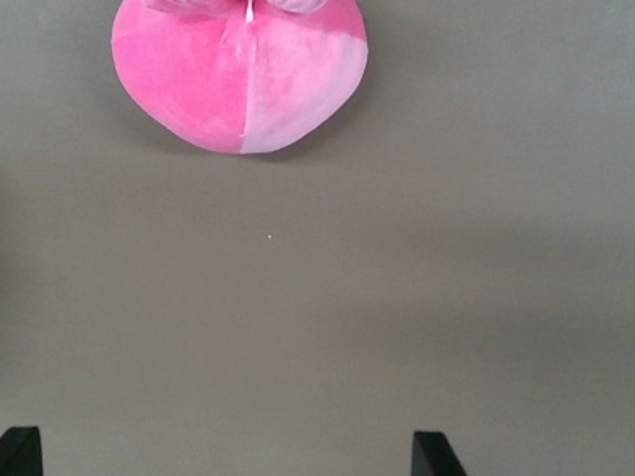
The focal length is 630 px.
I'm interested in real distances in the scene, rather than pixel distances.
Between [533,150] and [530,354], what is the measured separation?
193 mm

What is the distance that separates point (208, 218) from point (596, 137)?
34.7 cm

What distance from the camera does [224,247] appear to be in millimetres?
569

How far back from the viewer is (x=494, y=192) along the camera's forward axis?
567mm

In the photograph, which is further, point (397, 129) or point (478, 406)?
point (478, 406)

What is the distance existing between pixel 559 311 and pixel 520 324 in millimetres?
37

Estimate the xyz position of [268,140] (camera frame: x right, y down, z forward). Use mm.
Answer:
(-35, -70, 449)

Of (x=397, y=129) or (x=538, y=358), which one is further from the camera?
(x=538, y=358)

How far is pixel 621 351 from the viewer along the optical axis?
0.610 metres

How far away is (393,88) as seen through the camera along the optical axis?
1.772 ft

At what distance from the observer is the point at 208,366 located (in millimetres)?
597

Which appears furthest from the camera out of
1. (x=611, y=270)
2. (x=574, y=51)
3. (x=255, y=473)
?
(x=255, y=473)

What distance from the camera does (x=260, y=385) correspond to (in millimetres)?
604

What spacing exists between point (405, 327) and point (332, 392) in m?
0.094

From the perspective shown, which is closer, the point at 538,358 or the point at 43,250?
the point at 43,250

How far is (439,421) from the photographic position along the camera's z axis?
2.036 feet

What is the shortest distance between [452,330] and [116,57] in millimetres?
380

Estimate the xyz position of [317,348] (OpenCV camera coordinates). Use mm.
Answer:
(-1, 104, 597)

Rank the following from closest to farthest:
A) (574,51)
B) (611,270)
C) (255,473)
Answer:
1. (574,51)
2. (611,270)
3. (255,473)

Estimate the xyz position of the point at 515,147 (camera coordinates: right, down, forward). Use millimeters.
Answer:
(172, -80, 557)

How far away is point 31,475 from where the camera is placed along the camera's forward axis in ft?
0.477

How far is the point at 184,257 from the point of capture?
57.0cm

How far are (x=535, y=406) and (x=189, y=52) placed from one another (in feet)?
1.516
